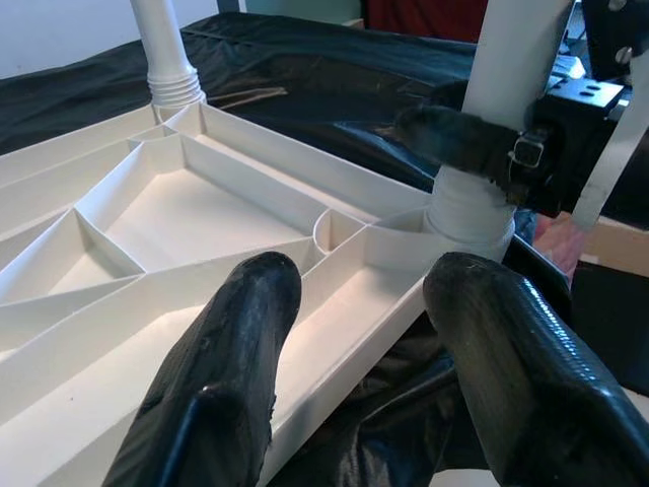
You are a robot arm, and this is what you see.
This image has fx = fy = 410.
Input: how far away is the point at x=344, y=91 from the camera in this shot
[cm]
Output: 46.5 centimetres
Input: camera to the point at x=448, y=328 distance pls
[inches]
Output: 3.6 inches
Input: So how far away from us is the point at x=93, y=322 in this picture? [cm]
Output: 19.8 centimetres
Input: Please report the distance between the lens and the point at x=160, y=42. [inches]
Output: 14.7 inches
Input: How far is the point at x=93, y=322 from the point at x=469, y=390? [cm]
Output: 18.4 centimetres
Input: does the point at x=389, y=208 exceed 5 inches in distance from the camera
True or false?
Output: True
